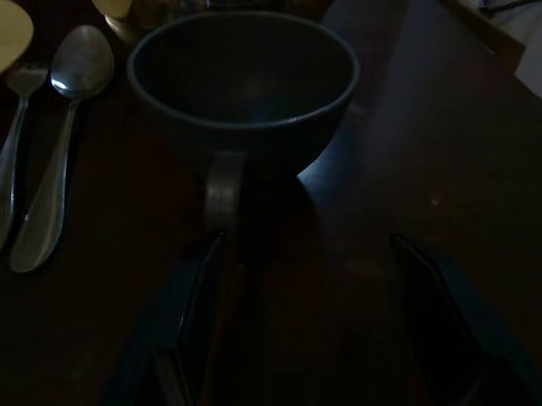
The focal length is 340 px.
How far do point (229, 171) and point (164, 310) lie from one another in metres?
0.062

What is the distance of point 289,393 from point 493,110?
24.8 cm

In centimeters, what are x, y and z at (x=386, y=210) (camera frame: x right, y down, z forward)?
(6.4, 0.7, 19.1)

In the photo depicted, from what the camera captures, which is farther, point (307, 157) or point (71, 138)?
point (71, 138)

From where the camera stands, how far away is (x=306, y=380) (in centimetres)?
13.5

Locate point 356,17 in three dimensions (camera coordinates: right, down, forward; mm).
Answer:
(87, -184, 350)

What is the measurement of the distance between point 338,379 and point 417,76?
0.249m

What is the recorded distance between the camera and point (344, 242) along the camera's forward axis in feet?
0.574

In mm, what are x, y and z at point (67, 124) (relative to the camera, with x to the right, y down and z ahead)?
(-125, -45, 212)

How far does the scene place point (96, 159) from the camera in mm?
201

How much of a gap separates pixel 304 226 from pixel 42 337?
0.407 ft

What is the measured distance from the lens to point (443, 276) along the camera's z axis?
0.079m

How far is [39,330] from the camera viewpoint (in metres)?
0.141

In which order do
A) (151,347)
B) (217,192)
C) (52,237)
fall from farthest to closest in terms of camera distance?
(52,237) → (217,192) → (151,347)

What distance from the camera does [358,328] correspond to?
5.83 inches

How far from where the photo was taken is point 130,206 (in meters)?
0.182

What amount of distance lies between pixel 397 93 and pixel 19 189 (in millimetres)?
258

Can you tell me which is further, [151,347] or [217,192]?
[217,192]

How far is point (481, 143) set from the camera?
23.2cm

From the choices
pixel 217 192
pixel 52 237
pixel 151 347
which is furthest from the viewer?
pixel 52 237

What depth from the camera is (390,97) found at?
0.262 m

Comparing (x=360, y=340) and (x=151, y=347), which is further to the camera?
(x=360, y=340)

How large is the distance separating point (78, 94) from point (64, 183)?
76 mm
